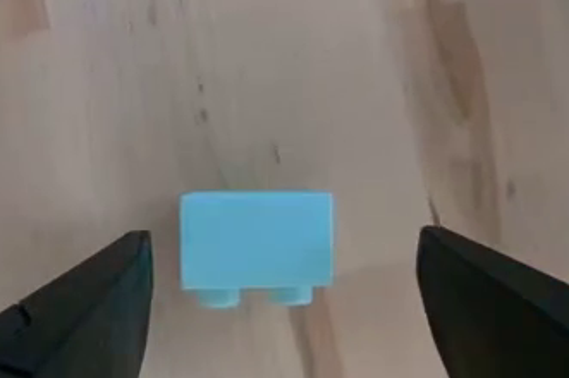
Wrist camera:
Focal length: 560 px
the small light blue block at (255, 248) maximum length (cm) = 3.2
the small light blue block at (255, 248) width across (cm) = 2.0
